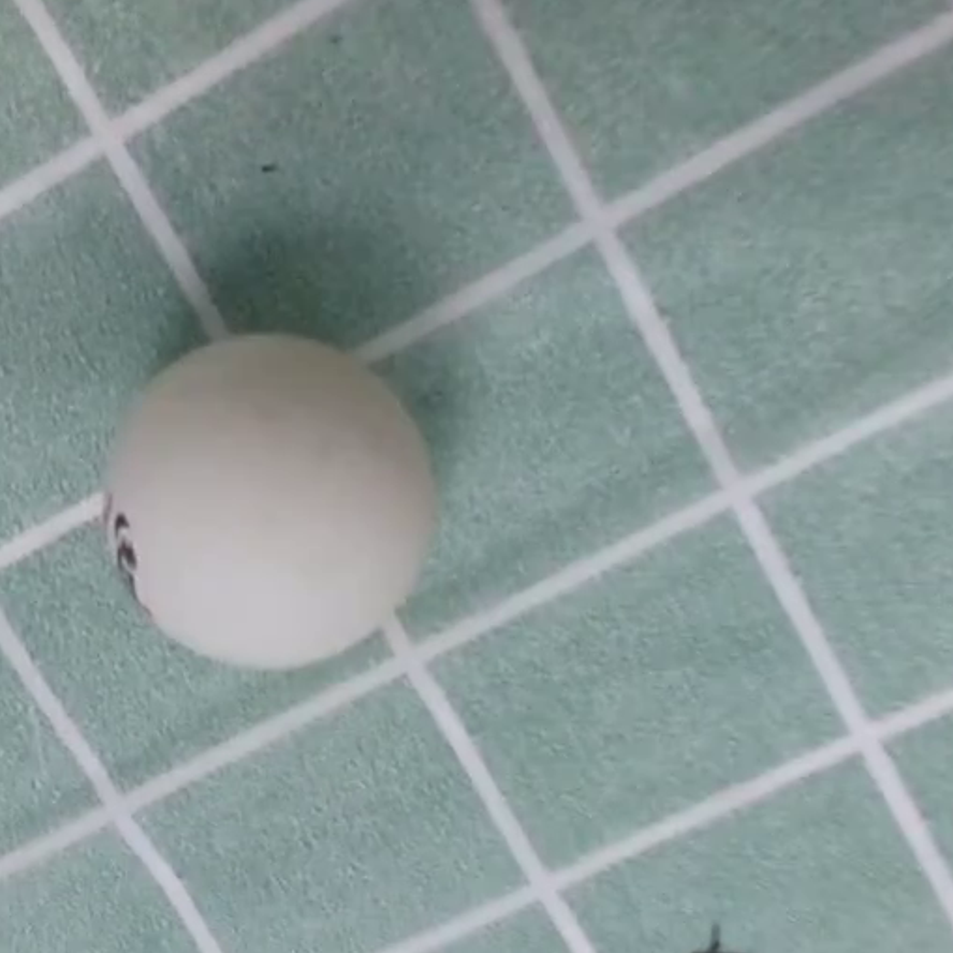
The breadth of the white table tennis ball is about 3.7 cm.
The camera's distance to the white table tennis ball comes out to 18.6 cm.
